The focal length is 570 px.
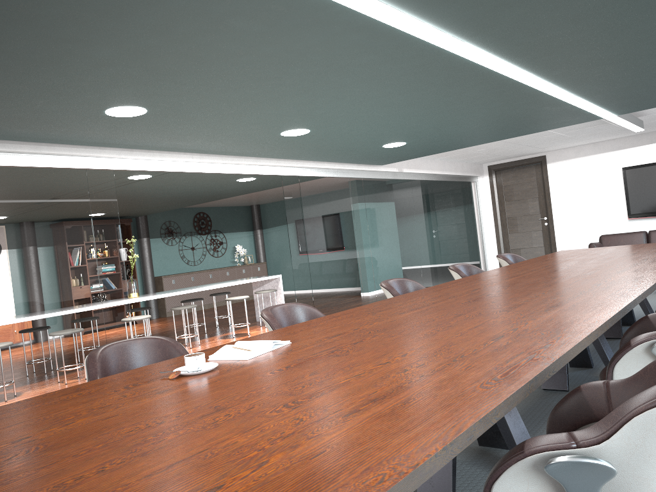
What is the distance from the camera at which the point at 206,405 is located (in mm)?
1421

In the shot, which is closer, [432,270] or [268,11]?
[268,11]

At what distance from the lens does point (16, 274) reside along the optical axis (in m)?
3.98

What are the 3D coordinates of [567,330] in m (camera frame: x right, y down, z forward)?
(0.77, 0.27, 1.83)

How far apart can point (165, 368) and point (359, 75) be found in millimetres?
2101

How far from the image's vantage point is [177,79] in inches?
118

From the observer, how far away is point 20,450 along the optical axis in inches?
48.2

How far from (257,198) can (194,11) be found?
10.0 m

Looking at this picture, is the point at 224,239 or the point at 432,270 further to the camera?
the point at 224,239

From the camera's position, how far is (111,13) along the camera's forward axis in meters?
2.15

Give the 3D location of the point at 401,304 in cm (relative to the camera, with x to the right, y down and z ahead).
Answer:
(39, 31, 302)

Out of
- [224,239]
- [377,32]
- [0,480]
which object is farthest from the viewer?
[224,239]

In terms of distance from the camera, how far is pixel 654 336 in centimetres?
189

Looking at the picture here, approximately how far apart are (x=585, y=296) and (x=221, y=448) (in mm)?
1965

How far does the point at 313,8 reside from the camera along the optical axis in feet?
7.60

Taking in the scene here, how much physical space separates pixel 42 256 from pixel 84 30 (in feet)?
7.72

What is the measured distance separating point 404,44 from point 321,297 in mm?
4046

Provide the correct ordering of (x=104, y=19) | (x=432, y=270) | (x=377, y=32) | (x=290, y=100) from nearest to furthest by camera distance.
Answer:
1. (x=104, y=19)
2. (x=377, y=32)
3. (x=290, y=100)
4. (x=432, y=270)

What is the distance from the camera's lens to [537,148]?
9.00m

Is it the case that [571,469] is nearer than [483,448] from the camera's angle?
Yes

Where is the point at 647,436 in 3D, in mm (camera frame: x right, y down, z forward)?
(579, 345, 1028)

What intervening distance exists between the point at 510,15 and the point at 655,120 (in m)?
5.99

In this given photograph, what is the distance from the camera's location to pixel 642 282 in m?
2.76
